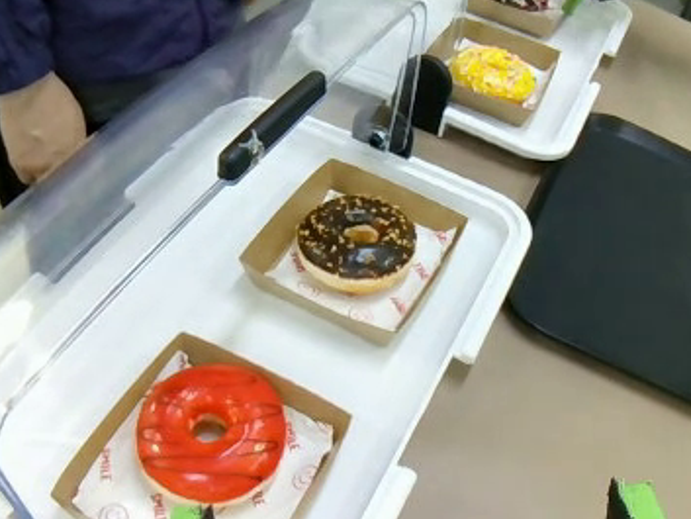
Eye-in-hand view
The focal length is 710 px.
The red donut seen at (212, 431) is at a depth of 42.6 centimeters.
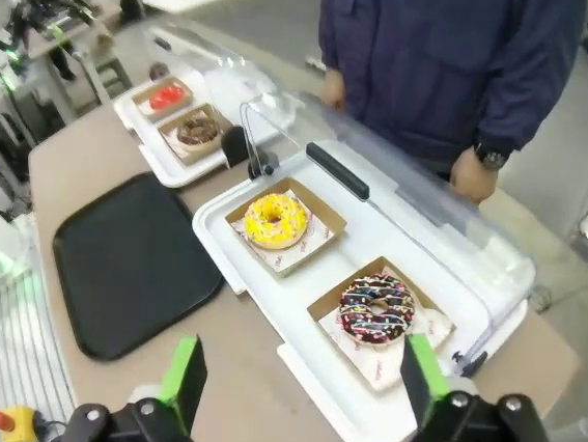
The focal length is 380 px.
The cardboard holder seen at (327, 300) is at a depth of 46.4 centimeters.
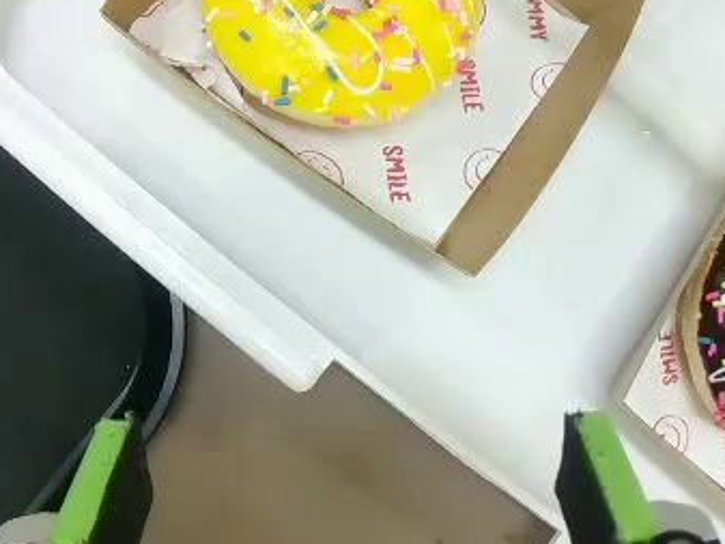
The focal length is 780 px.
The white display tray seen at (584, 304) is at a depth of 27.3 centimeters.
